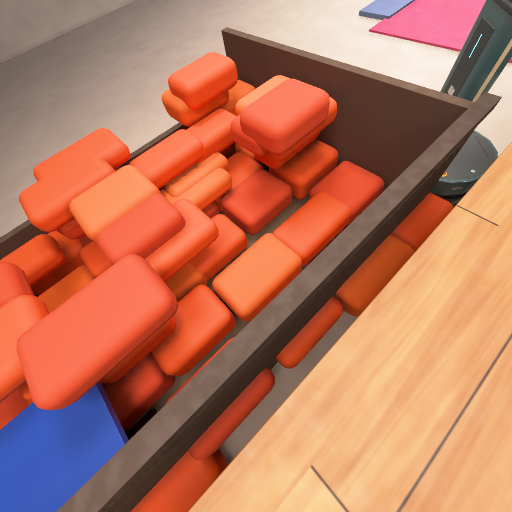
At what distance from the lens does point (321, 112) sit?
3.514 feet

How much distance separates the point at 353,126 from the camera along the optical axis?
1324mm

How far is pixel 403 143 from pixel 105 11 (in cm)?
600.8

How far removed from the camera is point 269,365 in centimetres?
106.1

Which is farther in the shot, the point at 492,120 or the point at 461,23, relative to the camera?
the point at 461,23

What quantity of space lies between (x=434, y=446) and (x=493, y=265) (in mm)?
410

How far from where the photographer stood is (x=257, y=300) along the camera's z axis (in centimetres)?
116.9

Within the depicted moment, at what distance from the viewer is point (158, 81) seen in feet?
9.302

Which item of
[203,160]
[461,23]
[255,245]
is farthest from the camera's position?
[461,23]

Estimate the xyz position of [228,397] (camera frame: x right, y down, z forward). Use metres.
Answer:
(-0.093, 0.478, 0.806)

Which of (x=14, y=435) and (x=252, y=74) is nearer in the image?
(x=14, y=435)

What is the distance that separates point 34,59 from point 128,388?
539.5 centimetres

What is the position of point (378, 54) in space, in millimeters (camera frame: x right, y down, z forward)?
(1267, -2084, 2466)

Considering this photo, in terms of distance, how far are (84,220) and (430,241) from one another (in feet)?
4.161

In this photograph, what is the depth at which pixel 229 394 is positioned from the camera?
0.781m

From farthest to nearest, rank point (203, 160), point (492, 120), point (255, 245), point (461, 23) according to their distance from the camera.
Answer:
point (461, 23), point (492, 120), point (203, 160), point (255, 245)

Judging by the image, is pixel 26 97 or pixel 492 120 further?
pixel 26 97

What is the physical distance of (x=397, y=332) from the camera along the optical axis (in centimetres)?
50.8

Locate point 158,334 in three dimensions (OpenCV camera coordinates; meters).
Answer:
(-0.408, 0.329, 0.999)

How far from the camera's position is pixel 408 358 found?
48.3 centimetres

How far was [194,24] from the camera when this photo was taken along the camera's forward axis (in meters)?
3.521

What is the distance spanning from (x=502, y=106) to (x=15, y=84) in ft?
18.622

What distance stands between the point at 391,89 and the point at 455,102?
26.0 cm
